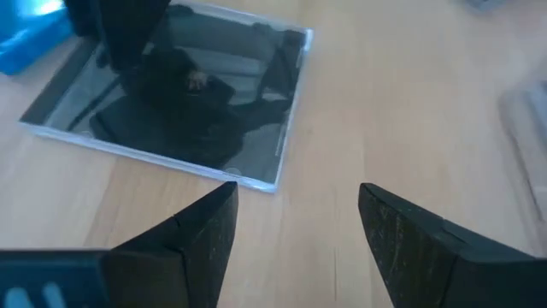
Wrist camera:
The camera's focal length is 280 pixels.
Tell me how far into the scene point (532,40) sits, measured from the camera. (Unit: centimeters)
~24.0 cm

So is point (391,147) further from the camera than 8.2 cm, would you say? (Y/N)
Y

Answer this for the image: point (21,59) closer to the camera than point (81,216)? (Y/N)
N

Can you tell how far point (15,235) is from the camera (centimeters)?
~13.1 cm

